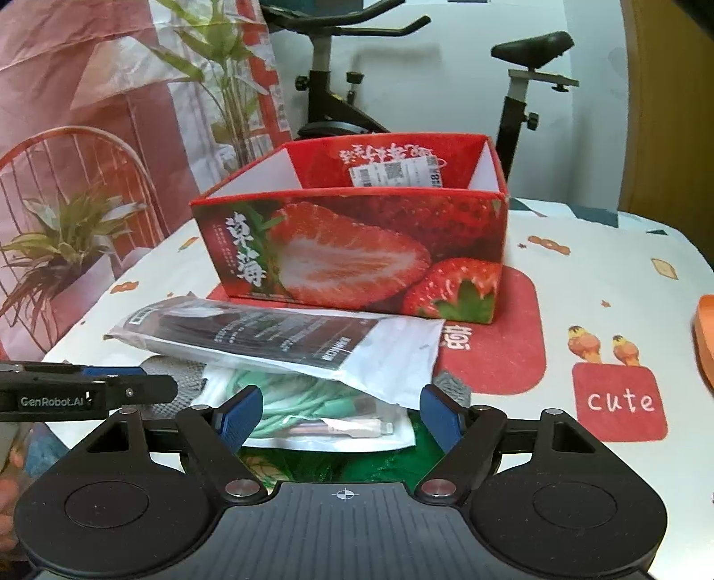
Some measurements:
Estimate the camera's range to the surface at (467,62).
33.4 inches
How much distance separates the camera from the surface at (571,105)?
30.7 inches
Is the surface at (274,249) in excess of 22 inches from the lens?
no
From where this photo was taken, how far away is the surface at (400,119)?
42.6 inches
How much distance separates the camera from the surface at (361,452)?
6.4 inches
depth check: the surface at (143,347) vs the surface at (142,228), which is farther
the surface at (142,228)
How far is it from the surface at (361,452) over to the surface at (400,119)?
48.5 inches
